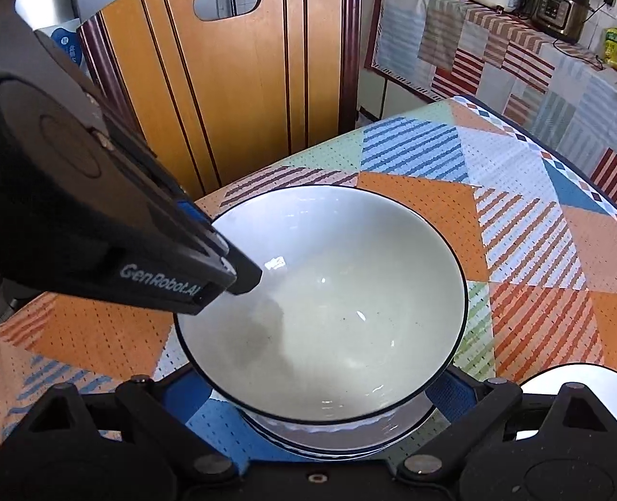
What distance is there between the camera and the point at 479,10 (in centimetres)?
93.6

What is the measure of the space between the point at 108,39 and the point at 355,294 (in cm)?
41.5

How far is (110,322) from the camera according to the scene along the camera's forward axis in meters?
0.249

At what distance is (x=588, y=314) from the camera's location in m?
0.251

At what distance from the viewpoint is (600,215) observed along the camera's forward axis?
33.4 centimetres

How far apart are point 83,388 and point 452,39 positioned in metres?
1.390

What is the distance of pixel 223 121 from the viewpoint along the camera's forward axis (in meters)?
0.504

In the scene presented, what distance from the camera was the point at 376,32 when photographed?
1321 mm

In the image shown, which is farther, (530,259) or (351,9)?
(351,9)

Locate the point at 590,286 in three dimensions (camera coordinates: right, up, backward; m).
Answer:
(0.274, -0.028, -0.270)

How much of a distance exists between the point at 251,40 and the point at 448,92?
1021mm

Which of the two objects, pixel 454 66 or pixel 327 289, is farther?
pixel 454 66

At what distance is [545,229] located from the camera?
0.314 metres

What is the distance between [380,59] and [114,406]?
1.619 m

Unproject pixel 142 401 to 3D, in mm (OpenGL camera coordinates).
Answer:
(-39, -35, -73)

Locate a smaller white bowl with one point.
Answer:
(336, 442)

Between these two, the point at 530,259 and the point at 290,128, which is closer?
the point at 530,259

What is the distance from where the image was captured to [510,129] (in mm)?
432
